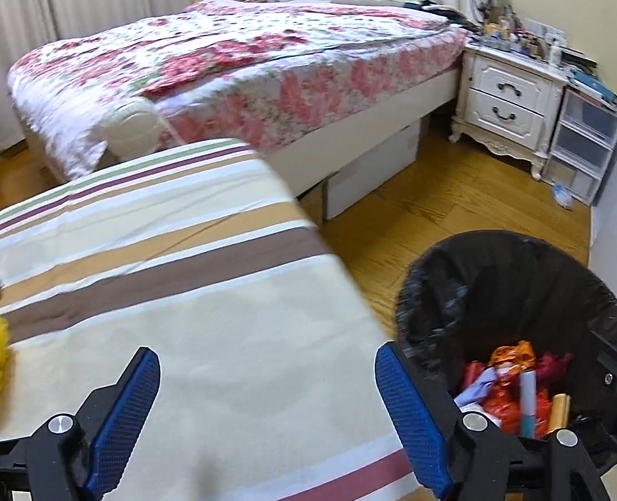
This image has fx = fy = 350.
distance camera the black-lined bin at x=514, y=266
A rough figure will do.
Roughly 34 cm.
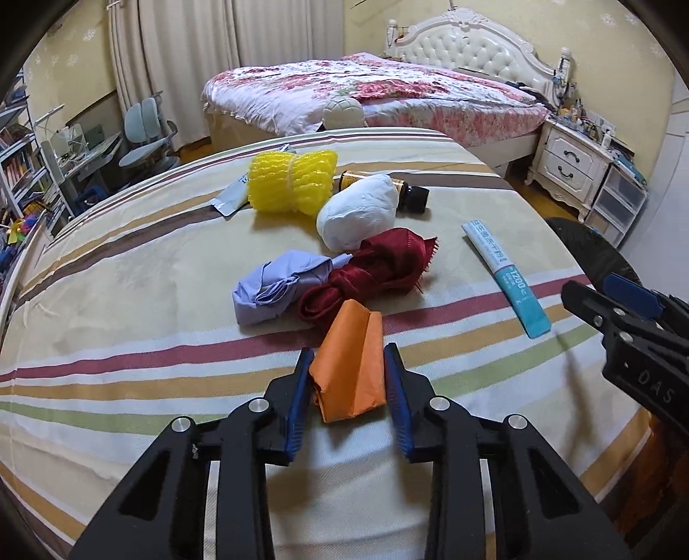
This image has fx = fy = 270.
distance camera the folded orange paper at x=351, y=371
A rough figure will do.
Roughly 10 cm.
